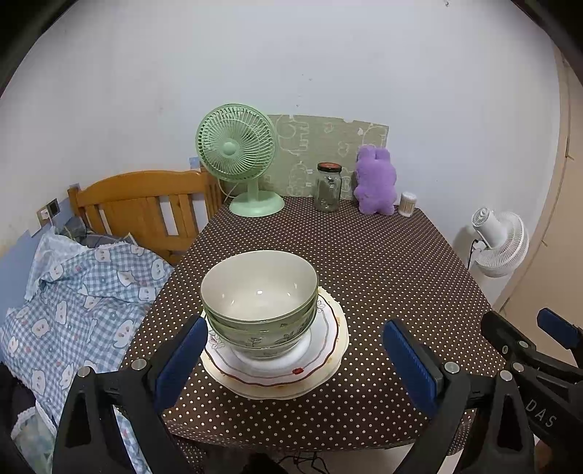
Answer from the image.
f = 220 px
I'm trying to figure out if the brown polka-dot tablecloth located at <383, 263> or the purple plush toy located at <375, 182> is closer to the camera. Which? The brown polka-dot tablecloth is nearer.
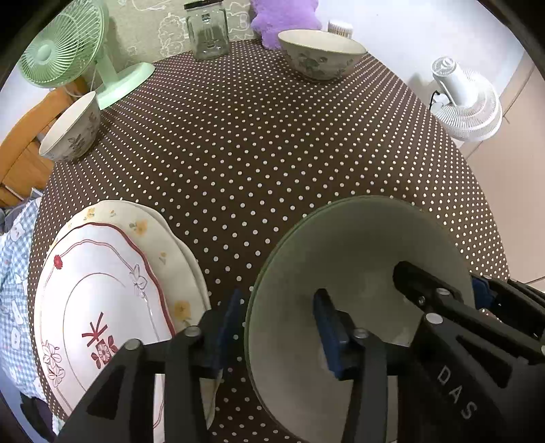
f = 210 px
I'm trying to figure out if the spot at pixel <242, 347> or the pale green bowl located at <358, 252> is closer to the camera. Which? The pale green bowl located at <358, 252> is nearer.
